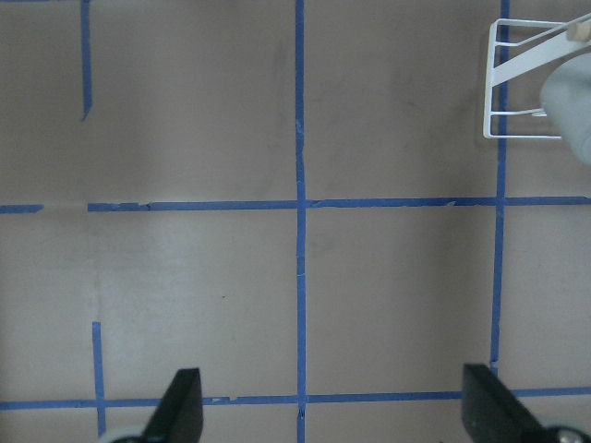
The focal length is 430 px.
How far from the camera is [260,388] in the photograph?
1.729 feet

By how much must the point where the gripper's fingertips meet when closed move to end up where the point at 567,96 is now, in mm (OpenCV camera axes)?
(230, -170, 222)

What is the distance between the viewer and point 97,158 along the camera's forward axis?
1.635 feet

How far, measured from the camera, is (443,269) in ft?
1.70

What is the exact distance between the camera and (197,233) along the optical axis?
508 mm

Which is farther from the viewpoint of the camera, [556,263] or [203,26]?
[556,263]

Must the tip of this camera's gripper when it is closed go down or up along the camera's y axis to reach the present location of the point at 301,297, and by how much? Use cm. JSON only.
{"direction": "down", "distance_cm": 3.4}

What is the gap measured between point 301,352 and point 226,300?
4.37 inches

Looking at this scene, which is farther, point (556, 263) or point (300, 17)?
point (556, 263)

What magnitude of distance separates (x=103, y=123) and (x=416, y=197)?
37.5cm

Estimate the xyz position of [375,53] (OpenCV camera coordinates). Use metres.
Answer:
(0.090, -0.194, 0.494)

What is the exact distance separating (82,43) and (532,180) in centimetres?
54.6

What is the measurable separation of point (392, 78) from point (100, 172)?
35.6 cm

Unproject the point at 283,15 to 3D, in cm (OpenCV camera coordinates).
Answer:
(-1.6, -23.5, 48.8)

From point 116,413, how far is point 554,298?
21.82 inches

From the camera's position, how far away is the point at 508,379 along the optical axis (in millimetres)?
532

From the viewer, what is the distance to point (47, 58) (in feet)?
1.60

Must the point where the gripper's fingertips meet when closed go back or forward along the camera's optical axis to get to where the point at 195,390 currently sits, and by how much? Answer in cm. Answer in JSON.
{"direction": "back", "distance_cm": 2.3}

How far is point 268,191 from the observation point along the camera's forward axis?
0.51m

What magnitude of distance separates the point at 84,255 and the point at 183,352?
16.5cm

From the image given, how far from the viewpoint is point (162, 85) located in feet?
1.61

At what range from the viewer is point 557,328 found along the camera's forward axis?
527 mm

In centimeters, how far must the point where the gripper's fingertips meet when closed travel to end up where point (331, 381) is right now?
39.5

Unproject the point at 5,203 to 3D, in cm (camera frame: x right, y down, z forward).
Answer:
(-34.2, -2.1, 50.1)
